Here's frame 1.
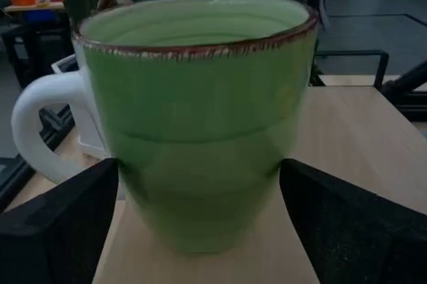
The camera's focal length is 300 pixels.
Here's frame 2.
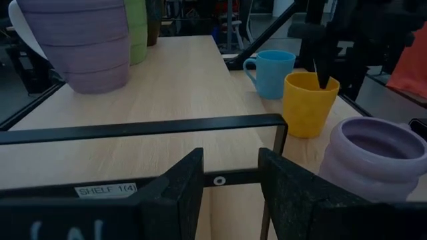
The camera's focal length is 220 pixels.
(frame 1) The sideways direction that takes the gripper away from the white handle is right.
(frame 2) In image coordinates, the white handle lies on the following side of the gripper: left.
